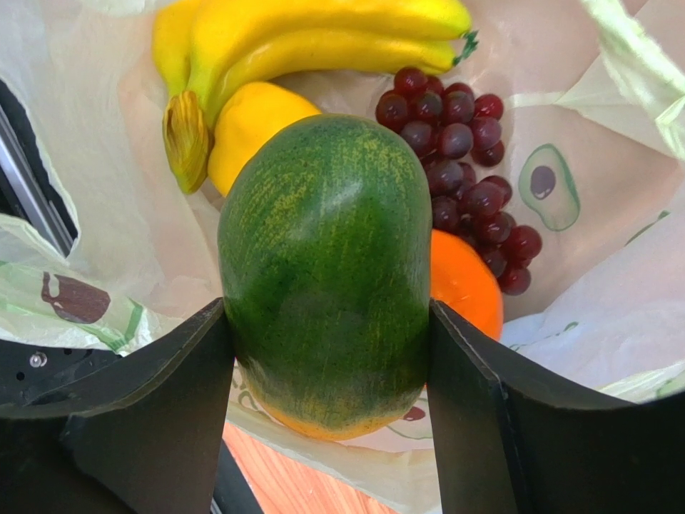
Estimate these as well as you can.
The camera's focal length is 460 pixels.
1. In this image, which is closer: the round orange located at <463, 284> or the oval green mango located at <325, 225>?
The oval green mango.
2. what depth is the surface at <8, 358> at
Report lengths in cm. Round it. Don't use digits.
Thirty-two centimetres.
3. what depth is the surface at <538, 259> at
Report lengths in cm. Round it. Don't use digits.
Thirty-two centimetres.
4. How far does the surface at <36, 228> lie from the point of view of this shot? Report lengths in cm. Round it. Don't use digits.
Thirty-two centimetres.
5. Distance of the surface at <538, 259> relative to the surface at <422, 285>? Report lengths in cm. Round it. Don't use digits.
Twenty-three centimetres.
